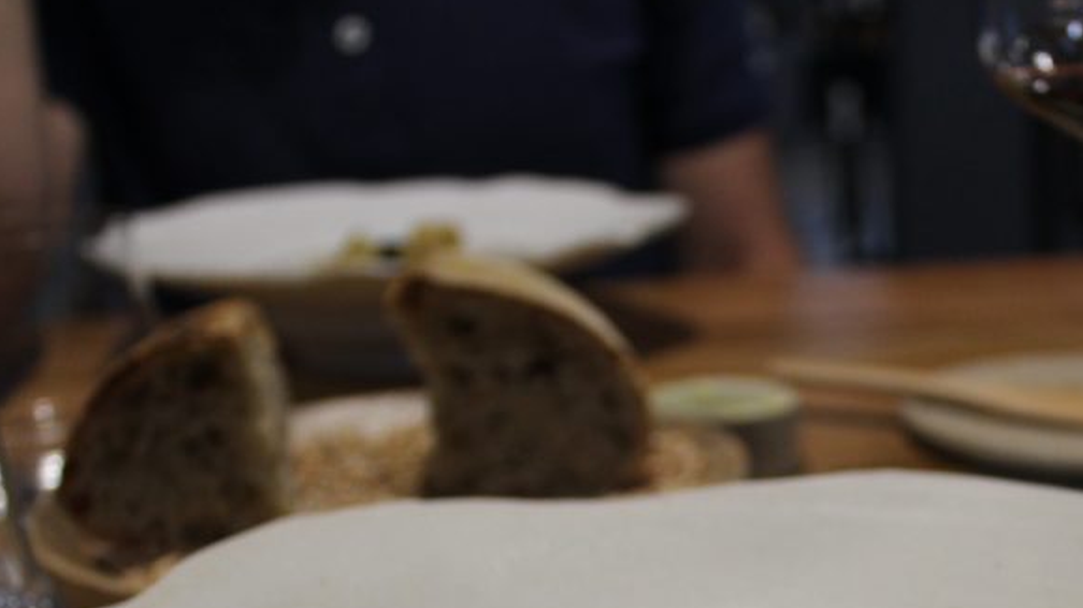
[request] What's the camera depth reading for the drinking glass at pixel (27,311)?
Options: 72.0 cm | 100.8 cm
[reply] 72.0 cm
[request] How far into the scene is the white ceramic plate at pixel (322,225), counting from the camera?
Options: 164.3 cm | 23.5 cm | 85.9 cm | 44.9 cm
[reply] 85.9 cm
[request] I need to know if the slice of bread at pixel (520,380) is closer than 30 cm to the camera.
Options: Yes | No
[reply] No
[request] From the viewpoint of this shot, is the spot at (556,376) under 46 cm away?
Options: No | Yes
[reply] No
